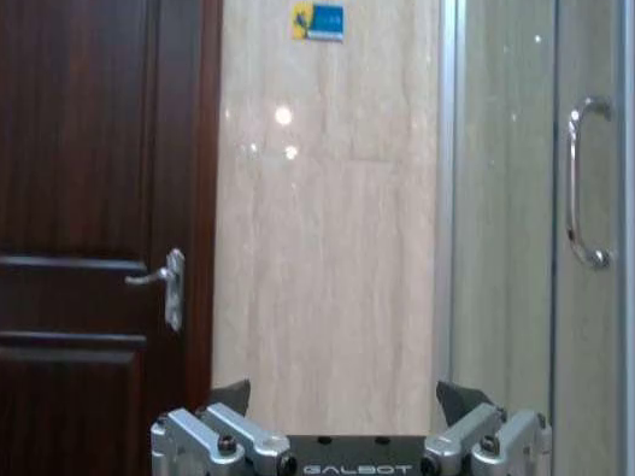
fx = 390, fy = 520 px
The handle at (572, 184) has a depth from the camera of 52.0 cm.
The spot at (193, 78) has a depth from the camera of 99.5 cm.
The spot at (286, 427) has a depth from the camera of 86.6 cm.
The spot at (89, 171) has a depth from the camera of 97.7 cm.
